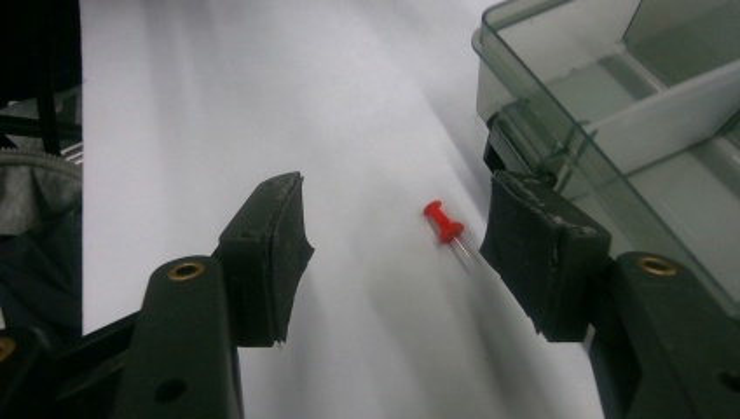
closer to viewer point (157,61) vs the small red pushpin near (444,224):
the small red pushpin near (444,224)
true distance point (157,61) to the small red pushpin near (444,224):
17 cm
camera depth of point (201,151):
16 cm
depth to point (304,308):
12 cm
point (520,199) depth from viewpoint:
8 cm
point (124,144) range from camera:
17 cm
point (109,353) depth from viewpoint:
6 cm
